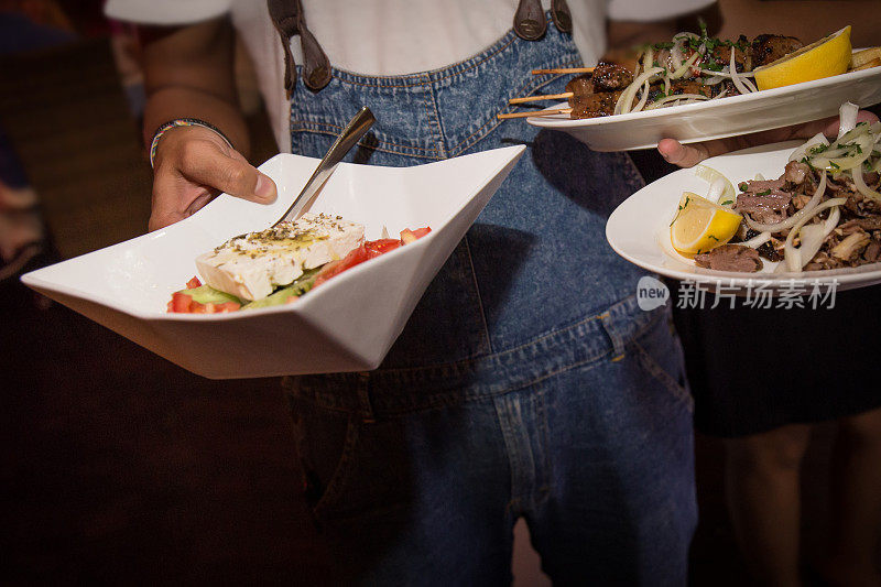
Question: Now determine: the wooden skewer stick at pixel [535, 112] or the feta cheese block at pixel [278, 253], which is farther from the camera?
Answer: wooden skewer stick

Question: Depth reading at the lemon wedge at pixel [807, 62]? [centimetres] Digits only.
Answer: 43.2

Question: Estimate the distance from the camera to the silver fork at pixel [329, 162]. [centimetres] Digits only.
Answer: 44.3

